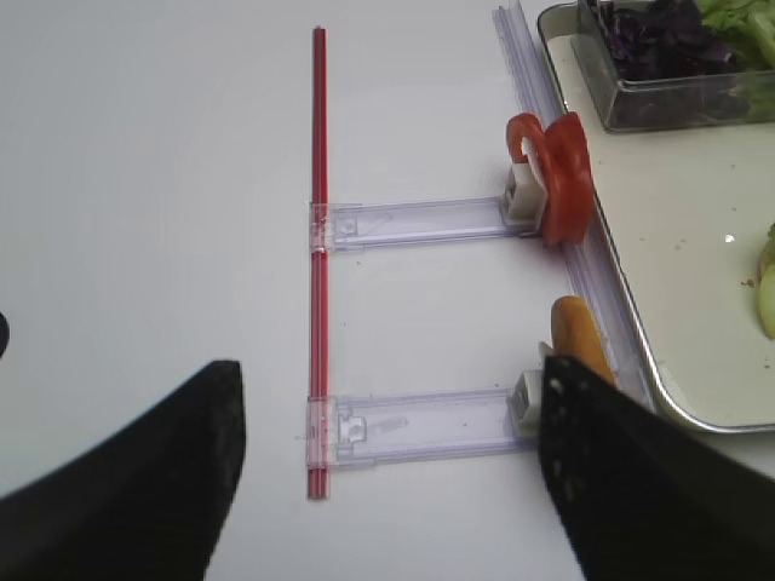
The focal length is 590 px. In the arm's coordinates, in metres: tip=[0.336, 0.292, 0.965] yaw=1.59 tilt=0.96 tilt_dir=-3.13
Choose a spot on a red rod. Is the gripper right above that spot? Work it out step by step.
Red rod: pixel (319, 341)
Where the gripper would land: (388, 551)
Error right in the image ~ -0.041 m
Error up in the image ~ 0.116 m
Image right, in the arm's axes = (cos(yaw), sin(yaw)) = (cos(1.59), sin(1.59)) = (-0.019, 1.000)
Image up, in the arm's axes = (-sin(yaw), cos(yaw)) = (-1.000, -0.019)
Move = error right * image right + error up * image up = -0.041 * (-0.019, 1.000) + 0.116 * (-1.000, -0.019) = (-0.115, -0.043) m
Goal = tip + move = (0.336, 0.292) + (-0.115, -0.043) = (0.221, 0.249) m
Length of the move = sqrt((-0.115)**2 + (-0.043)**2) = 0.123 m
Lined up (within 0.02 m)? 0.123 >= 0.02, so no
